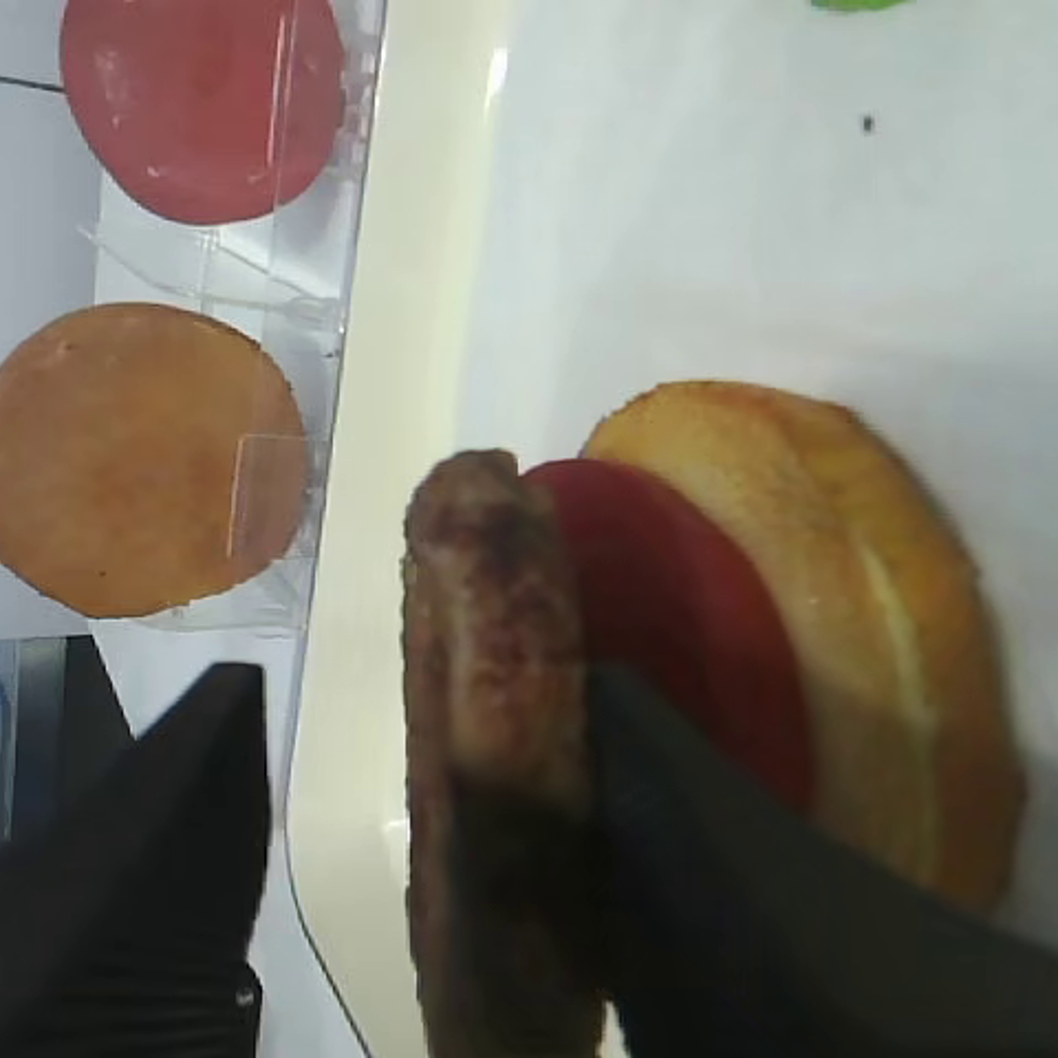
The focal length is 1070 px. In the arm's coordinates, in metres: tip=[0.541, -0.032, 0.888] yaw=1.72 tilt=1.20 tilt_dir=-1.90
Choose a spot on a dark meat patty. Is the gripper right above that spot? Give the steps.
Dark meat patty: at (488, 730)
Where the gripper would land: (691, 701)
Gap right in the image ≈ 0.016 m (measured in the arm's xy plane; from this camera angle, the point appears left of the landing spot)
Gap up in the image ≈ 0.001 m
Image right, in the arm's axes = (cos(yaw), sin(yaw)) = (cos(1.72), sin(1.72)) = (-0.149, 0.989)
Image up, in the arm's axes = (-sin(yaw), cos(yaw)) = (-0.989, -0.149)
Move = gap right × image right + gap up × image up = 0.016 × (-0.149, 0.989) + 0.001 × (-0.989, -0.149) = (-0.003, 0.016) m
Target = tip + move = (0.541, -0.032) + (-0.003, 0.016) = (0.538, -0.016) m
Distance to move = √((-0.003)² + 0.016²) = 0.016 m
Lined up (within 0.02 m)? 0.016 < 0.02, so yes
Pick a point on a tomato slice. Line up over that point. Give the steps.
Tomato slice: at (664, 616)
Where the gripper would land: (691, 701)
Gap right in the image ≈ -0.003 m
Gap up in the image ≈ 0.011 m
Image right, in the arm's axes = (cos(yaw), sin(yaw)) = (cos(1.72), sin(1.72)) = (-0.149, 0.989)
Image up, in the arm's axes = (-sin(yaw), cos(yaw)) = (-0.989, -0.149)
Move = gap right × image right + gap up × image up = -0.003 × (-0.149, 0.989) + 0.011 × (-0.989, -0.149) = (-0.010, -0.005) m
Target = tip + move = (0.541, -0.032) + (-0.010, -0.005) = (0.531, -0.037) m
Distance to move = √((-0.010)² + (-0.005)²) = 0.011 m
Lined up already (within 0.02 m)? 0.011 < 0.02, so yes
